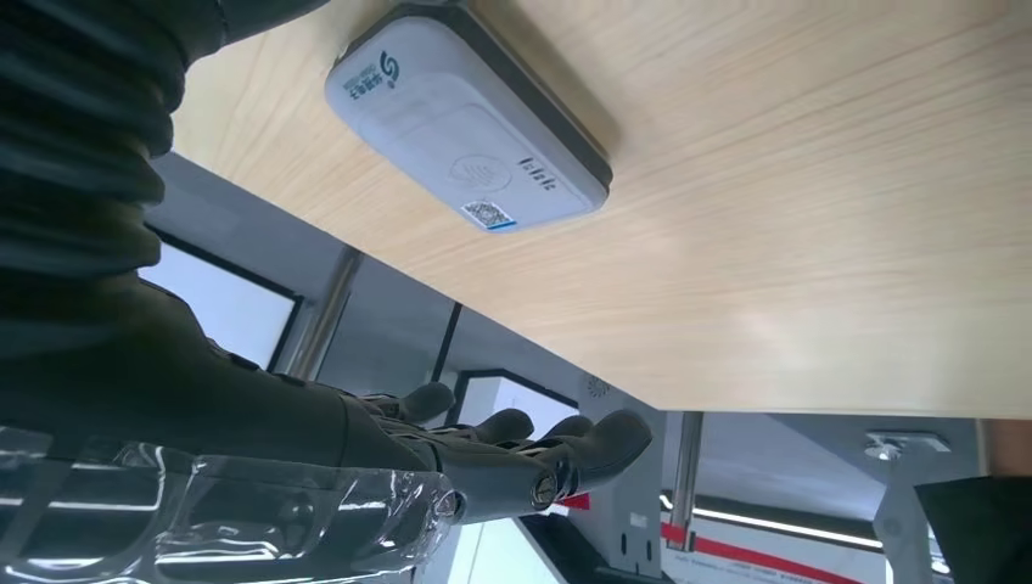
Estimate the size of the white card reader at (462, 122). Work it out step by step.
Real size ≈ 12.3 cm
Endpoints: (370, 30), (559, 219)
Size in pixels = √((559 - 370)² + (219 - 30)²) = 267 px
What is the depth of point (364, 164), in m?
0.33
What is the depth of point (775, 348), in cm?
42.5
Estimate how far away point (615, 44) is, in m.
0.21
